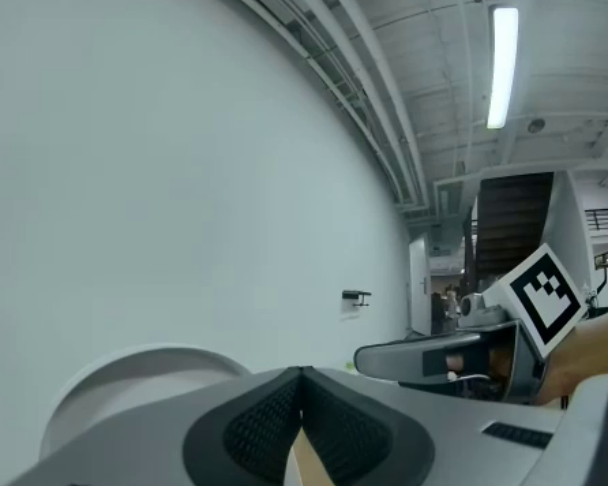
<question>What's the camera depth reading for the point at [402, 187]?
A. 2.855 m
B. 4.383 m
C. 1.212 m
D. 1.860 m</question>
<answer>A. 2.855 m</answer>
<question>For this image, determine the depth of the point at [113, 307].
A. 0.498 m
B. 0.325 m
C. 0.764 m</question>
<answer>B. 0.325 m</answer>
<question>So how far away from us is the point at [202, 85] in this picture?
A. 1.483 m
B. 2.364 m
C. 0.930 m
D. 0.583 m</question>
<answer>D. 0.583 m</answer>
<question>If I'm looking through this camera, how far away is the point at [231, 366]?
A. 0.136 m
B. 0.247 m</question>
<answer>B. 0.247 m</answer>
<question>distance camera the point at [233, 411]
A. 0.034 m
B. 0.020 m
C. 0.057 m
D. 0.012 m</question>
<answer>C. 0.057 m</answer>
